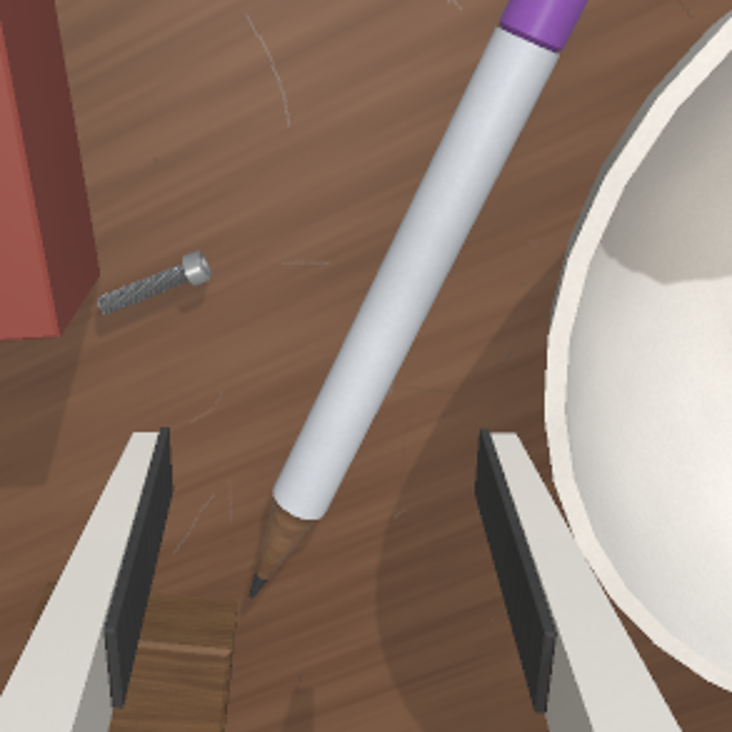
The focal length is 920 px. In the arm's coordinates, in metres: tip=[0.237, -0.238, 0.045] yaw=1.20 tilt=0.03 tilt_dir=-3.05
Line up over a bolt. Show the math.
Bolt: at (158, 283)
Spot straight below the gripper: (324, 290)
Offset right in the picture ≈ -0.032 m
Offset up in the picture ≈ 0.003 m
Picture right, in the arm's axes = (cos(yaw), sin(yaw)) = (cos(1.20), sin(1.20)) = (0.362, 0.932)
Picture up, in the arm's axes = (-sin(yaw), cos(yaw)) = (-0.932, 0.362)
Move = offset right × picture right + offset up × picture up = -0.032 × (0.362, 0.932) + 0.003 × (-0.932, 0.362) = (-0.014, -0.029) m
Goal = tip + move = (0.237, -0.238) + (-0.014, -0.029) = (0.223, -0.267) m
Length of the move = √((-0.014)² + (-0.029)²) = 0.032 m
Lined up already (within 0.02 m)? 0.032 ≥ 0.02, so no
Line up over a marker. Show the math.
Marker: at (428, 243)
Spot straight below the gripper: (324, 290)
Offset right in the picture ≈ 0.018 m
Offset up in the picture ≈ 0.014 m
Picture right, in the arm's axes = (cos(yaw), sin(yaw)) = (cos(1.20), sin(1.20)) = (0.362, 0.932)
Picture up, in the arm's axes = (-sin(yaw), cos(yaw)) = (-0.932, 0.362)
Move = offset right × picture right + offset up × picture up = 0.018 × (0.362, 0.932) + 0.014 × (-0.932, 0.362) = (-0.007, 0.022) m
Goal = tip + move = (0.237, -0.238) + (-0.007, 0.022) = (0.230, -0.216) m
Length of the move = √((-0.007)² + 0.022²) = 0.023 m
Lined up already (within 0.02 m)? 0.023 ≥ 0.02, so no
